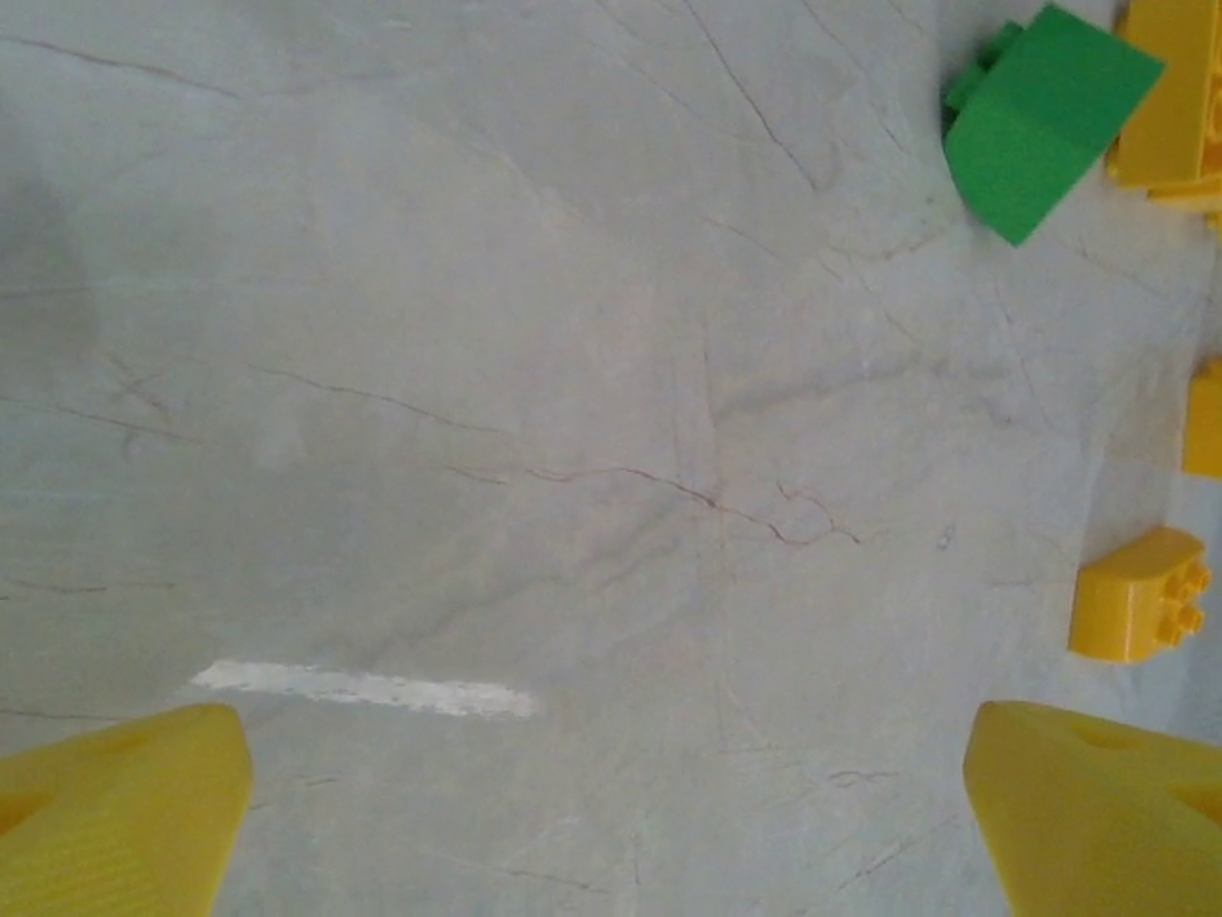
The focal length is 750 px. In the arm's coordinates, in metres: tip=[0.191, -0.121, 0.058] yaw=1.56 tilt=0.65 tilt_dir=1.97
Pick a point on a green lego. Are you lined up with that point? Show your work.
Green lego: pixel (1041, 117)
Where the gripper would land if lowered vertically: (457, 624)
Gap right in the image ~ 0.124 m
Gap up in the image ~ 0.091 m
Image right, in the arm's axes = (cos(yaw), sin(yaw)) = (cos(1.56), sin(1.56)) = (0.011, 1.000)
Image up, in the arm's axes = (-sin(yaw), cos(yaw)) = (-1.000, 0.011)
Move = gap right * image right + gap up * image up = 0.124 * (0.011, 1.000) + 0.091 * (-1.000, 0.011) = (-0.090, 0.125) m
Target = tip + move = (0.191, -0.121) + (-0.090, 0.125) = (0.101, 0.004) m
Length of the move = sqrt((-0.090)**2 + 0.125**2) = 0.154 m
Lined up (within 0.02 m)? 0.154 >= 0.02, so no
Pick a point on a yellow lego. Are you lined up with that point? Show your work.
Yellow lego: pixel (1142, 595)
Where the gripper would land if lowered vertically: (457, 624)
Gap right in the image ~ 0.233 m
Gap up in the image ~ -0.043 m, ignoring height (the point only appears above the landing spot because of the viewpoint)
Image right, in the arm's axes = (cos(yaw), sin(yaw)) = (cos(1.56), sin(1.56)) = (0.011, 1.000)
Image up, in the arm's axes = (-sin(yaw), cos(yaw)) = (-1.000, 0.011)
Move = gap right * image right + gap up * image up = 0.233 * (0.011, 1.000) + (-0.043) * (-1.000, 0.011) = (0.046, 0.233) m
Target = tip + move = (0.191, -0.121) + (0.046, 0.233) = (0.237, 0.112) m
Length of the move = sqrt(0.046**2 + 0.233**2) = 0.237 m
Lined up (within 0.02 m)? 0.237 >= 0.02, so no
